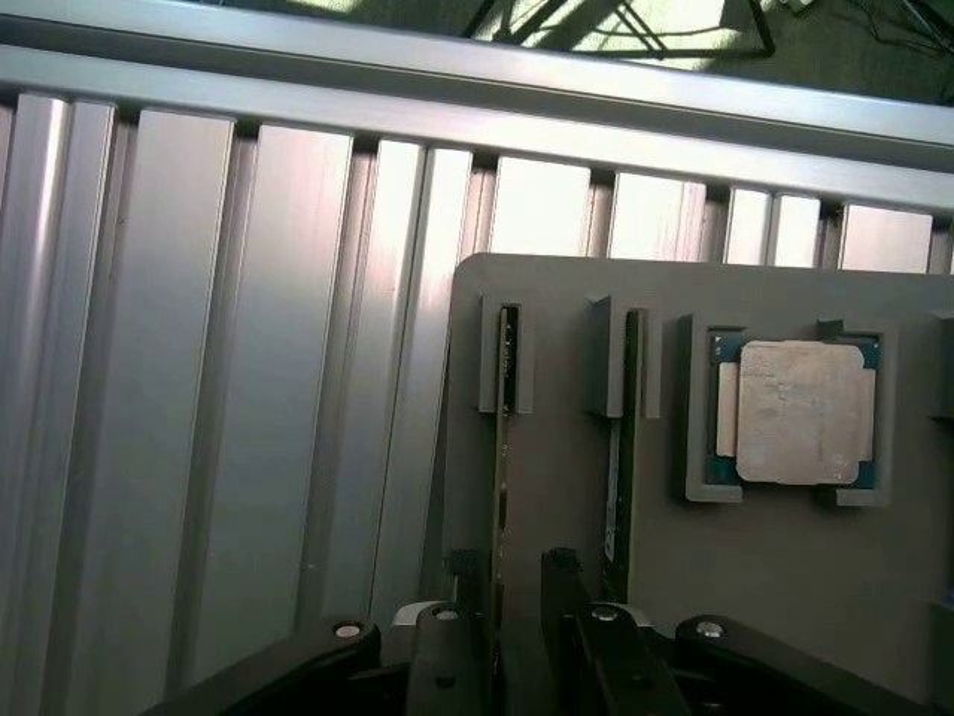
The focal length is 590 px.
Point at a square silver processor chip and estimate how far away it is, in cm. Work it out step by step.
Position in the image: (802, 406)
Edge pixels: (792, 484), (798, 342)
Apparent span = √((798 − 792)² + (484 − 342)²) = 142 px
True span ≈ 4.3 cm
Depth = focal length × true span / apparent span = 590 × 4.3 / 142 = 17.9 cm
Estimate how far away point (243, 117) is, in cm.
19.6
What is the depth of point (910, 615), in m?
0.192
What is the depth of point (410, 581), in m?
0.194
